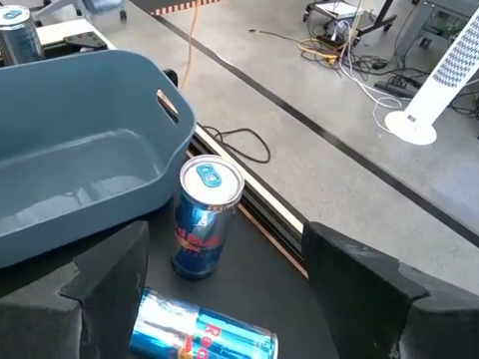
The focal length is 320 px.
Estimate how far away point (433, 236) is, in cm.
145.1
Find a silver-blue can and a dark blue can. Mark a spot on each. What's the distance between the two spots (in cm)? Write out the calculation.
Silver-blue can: at (205, 334), depth ≈ 26.2 cm
Dark blue can: at (205, 214), depth ≈ 25.6 cm
Difference in the image plane ≈ 9.8 cm
Depth difference = 26.2 − 25.6 = 0.6 cm
Distance = √(difference in the image plane² + depth difference²) = √(9.8² + 0.6²) = 9.8 cm
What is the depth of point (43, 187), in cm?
39.7
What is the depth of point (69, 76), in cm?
38.9
